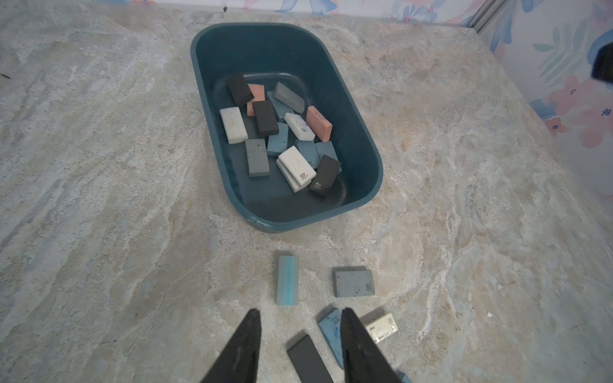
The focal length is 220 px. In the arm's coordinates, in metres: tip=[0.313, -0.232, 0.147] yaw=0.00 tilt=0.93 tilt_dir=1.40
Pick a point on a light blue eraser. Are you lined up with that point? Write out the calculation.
Light blue eraser: at (288, 262)
Where the gripper would land, going straight down: (272, 308)
Error right in the picture ≈ 0.013 m
Error up in the picture ≈ 0.040 m
Picture right, in the arm's axes = (cos(yaw), sin(yaw)) = (cos(0.00), sin(0.00)) = (1.000, 0.000)
Picture up, in the arm's axes = (-sin(yaw), cos(yaw)) = (0.000, 1.000)
Move = error right × picture right + error up × picture up = 0.013 × (1.000, 0.000) + 0.040 × (0.000, 1.000) = (0.013, 0.040) m
New position = tip + move = (0.313, -0.232) + (0.013, 0.040) = (0.326, -0.192) m
Distance to move = √(0.013² + 0.040²) = 0.042 m
Lined up (within 0.02 m)? 0.042 ≥ 0.02, so no
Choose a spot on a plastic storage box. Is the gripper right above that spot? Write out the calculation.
Plastic storage box: at (275, 52)
Where the gripper would land, going straight down: (272, 308)
Error right in the picture ≈ -0.016 m
Error up in the picture ≈ 0.301 m
Picture right, in the arm's axes = (cos(yaw), sin(yaw)) = (cos(0.00), sin(0.00)) = (1.000, 0.000)
Picture up, in the arm's axes = (-sin(yaw), cos(yaw)) = (0.000, 1.000)
Move = error right × picture right + error up × picture up = -0.016 × (1.000, 0.000) + 0.301 × (0.000, 1.000) = (-0.016, 0.301) m
New position = tip + move = (0.313, -0.232) + (-0.016, 0.301) = (0.297, 0.069) m
Distance to move = √((-0.016)² + 0.301²) = 0.301 m
Lined up (within 0.02 m)? 0.301 ≥ 0.02, so no
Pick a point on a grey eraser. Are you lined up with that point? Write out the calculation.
Grey eraser: at (254, 145)
Where the gripper would land, going straight down: (272, 308)
Error right in the picture ≈ -0.033 m
Error up in the picture ≈ 0.168 m
Picture right, in the arm's axes = (cos(yaw), sin(yaw)) = (cos(0.00), sin(0.00)) = (1.000, 0.000)
Picture up, in the arm's axes = (-sin(yaw), cos(yaw)) = (0.000, 1.000)
Move = error right × picture right + error up × picture up = -0.033 × (1.000, 0.000) + 0.168 × (0.000, 1.000) = (-0.033, 0.168) m
New position = tip + move = (0.313, -0.232) + (-0.033, 0.168) = (0.280, -0.064) m
Distance to move = √((-0.033)² + 0.168²) = 0.171 m
Lined up (within 0.02 m)? 0.171 ≥ 0.02, so no
